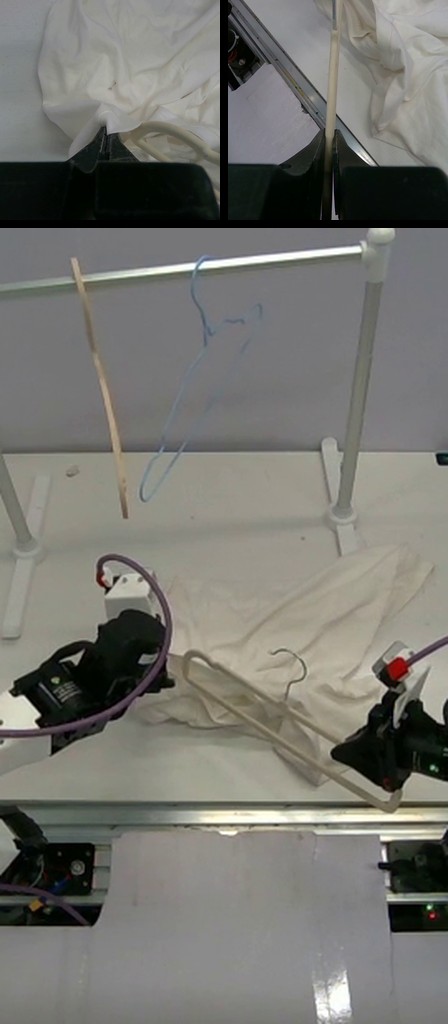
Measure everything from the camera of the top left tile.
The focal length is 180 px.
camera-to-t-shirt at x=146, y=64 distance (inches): 11
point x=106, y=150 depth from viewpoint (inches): 4
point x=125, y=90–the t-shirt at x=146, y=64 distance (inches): 2
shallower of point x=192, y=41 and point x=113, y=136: point x=113, y=136
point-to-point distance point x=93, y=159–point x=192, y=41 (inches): 11
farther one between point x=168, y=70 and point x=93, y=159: point x=168, y=70
